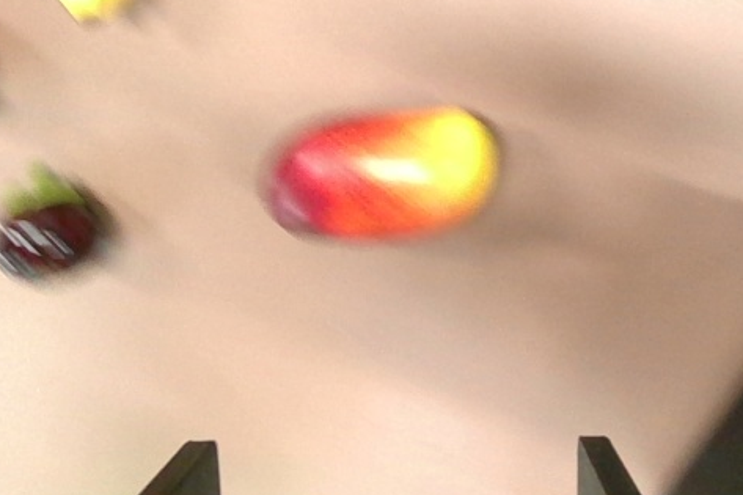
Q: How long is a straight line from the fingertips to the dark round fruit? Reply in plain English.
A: The separation between the fingertips and the dark round fruit measures 12.0 in.
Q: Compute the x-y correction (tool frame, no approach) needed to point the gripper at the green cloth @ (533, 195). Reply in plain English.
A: This image doesn't seem to have a green cloth in it.
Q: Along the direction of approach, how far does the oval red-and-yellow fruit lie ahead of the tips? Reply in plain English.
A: The remaining forward travel before the fingers are even with the oval red-and-yellow fruit is 5.1 in.
